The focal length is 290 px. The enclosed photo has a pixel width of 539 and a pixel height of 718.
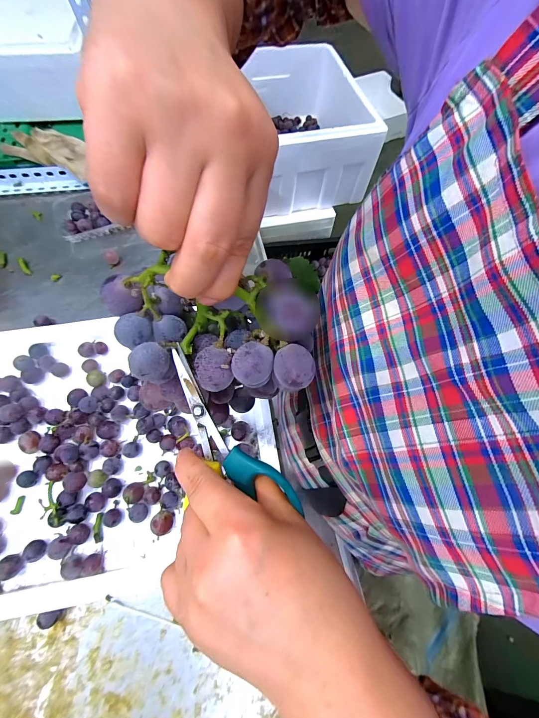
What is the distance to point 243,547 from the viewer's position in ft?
0.43

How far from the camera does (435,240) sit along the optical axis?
0.555 feet

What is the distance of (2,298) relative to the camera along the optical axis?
0.53m

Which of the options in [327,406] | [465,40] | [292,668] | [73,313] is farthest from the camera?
[73,313]

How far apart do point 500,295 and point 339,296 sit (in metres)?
0.10

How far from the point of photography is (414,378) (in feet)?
0.60

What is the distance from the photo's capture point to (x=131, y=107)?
0.10m

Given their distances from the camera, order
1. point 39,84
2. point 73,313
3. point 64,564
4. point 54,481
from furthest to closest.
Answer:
1. point 39,84
2. point 73,313
3. point 54,481
4. point 64,564

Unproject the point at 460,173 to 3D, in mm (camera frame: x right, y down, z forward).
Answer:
(100, -97, 153)

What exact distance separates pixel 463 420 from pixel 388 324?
7.3 cm

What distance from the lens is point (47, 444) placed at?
39.9 centimetres

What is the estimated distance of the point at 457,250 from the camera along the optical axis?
16.3 cm

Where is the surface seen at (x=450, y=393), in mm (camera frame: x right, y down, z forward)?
(103, 20, 166)

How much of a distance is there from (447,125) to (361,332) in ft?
0.41

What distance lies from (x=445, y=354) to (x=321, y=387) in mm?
123

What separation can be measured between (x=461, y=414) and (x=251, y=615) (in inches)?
5.63

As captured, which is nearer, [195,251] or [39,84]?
[195,251]

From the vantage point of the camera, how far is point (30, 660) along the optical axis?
1.103 feet

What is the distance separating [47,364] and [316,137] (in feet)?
2.35

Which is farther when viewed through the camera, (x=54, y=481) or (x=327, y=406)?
(x=54, y=481)

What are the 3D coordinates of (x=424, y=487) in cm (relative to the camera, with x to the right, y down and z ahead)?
(8.6, 7.1, 16.3)

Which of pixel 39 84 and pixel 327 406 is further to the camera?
pixel 39 84

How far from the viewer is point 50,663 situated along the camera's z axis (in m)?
0.34
